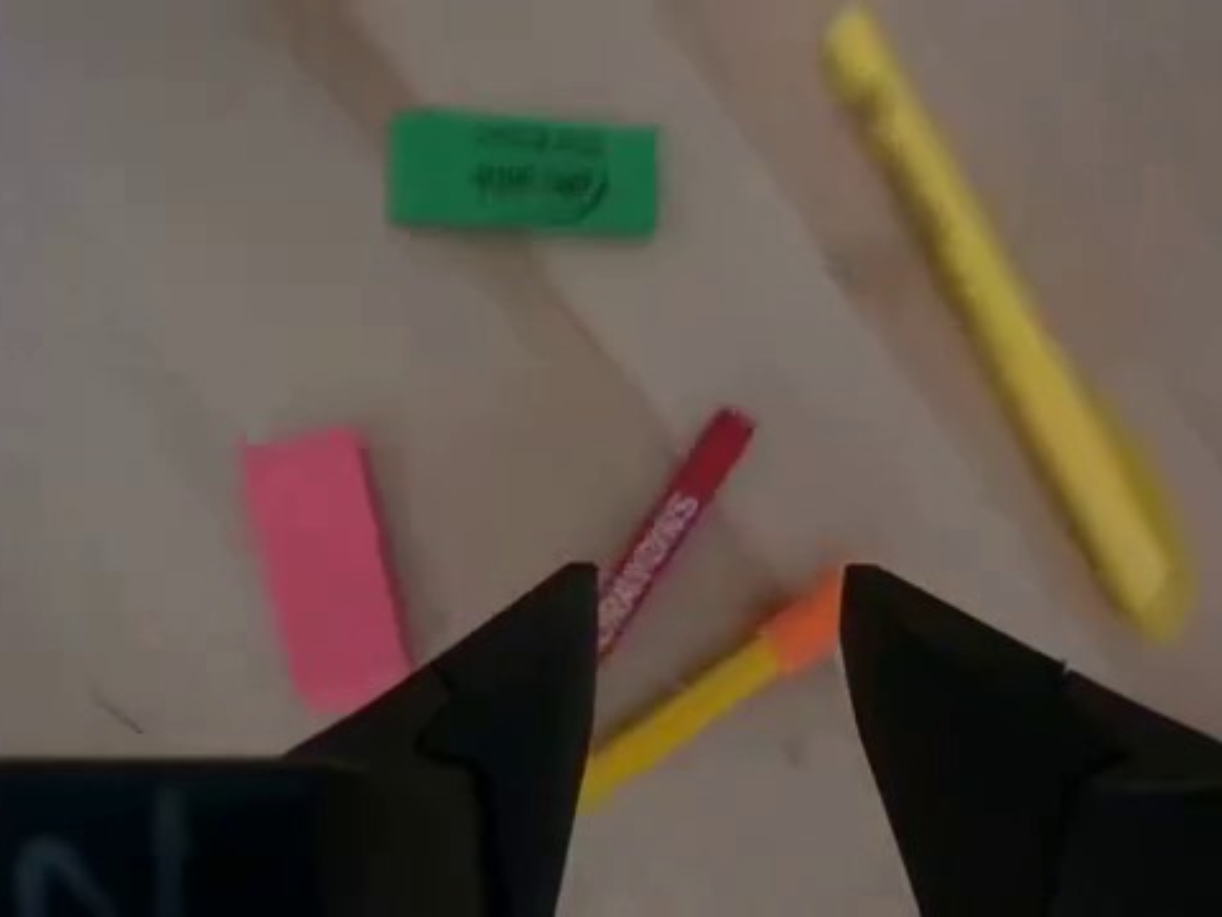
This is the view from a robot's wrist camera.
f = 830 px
**Question:** the green eraser at [487, 169], width
Report lengths in centimeters.
**Answer:** 2.0 centimetres

**Question:** From end to end, how long is the green eraser at [487, 169]? Report lengths in centimeters.
**Answer:** 4.7 centimetres

**Question:** Estimate depth: the orange-tipped yellow pencil at [793, 640]. Report lengths in centimeters.
**Answer:** 15.2 centimetres

**Question:** Estimate the distance between the camera and the pink eraser at [324, 546]. Report lengths in centimeters.
**Answer:** 14.1 centimetres

